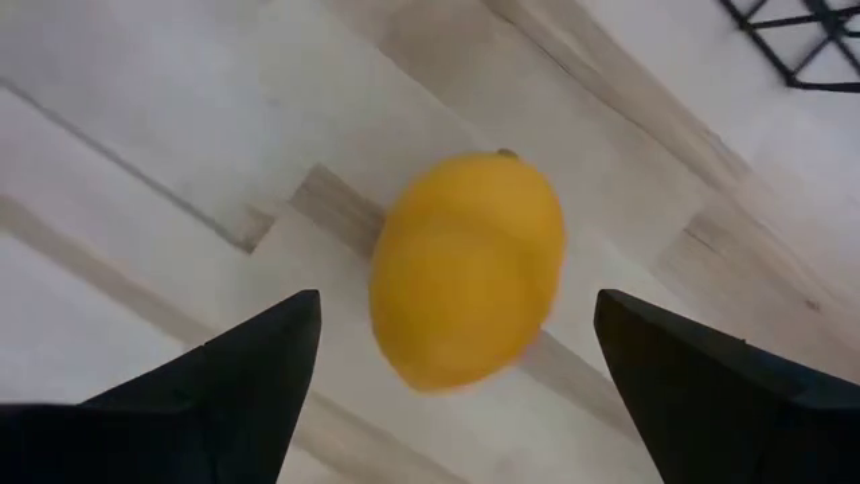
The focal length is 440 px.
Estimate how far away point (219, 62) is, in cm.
15.0
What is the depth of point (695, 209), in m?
0.17
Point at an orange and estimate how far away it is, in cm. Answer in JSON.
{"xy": [464, 268], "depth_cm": 11.4}
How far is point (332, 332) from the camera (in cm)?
17.0
